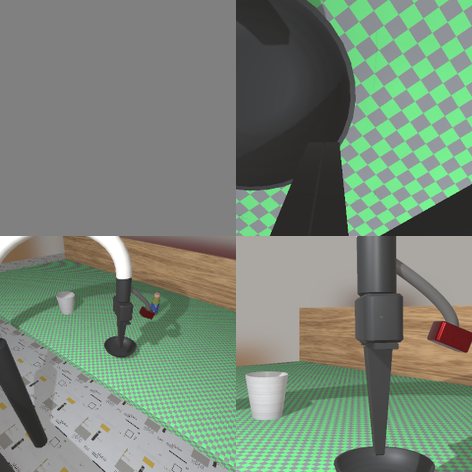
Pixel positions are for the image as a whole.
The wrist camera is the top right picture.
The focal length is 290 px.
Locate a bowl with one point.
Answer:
(236,79)

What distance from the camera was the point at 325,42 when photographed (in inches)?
6.30

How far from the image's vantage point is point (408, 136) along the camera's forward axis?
210 mm

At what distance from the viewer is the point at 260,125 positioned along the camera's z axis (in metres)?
0.196

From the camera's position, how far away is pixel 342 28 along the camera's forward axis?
0.175m

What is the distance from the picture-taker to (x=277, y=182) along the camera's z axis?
18.4 cm

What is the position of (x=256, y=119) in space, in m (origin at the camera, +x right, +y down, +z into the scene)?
(-0.067, 0.001, 0.194)

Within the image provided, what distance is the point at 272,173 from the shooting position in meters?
0.189

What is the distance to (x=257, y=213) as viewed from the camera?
0.763 ft

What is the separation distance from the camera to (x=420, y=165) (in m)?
0.221
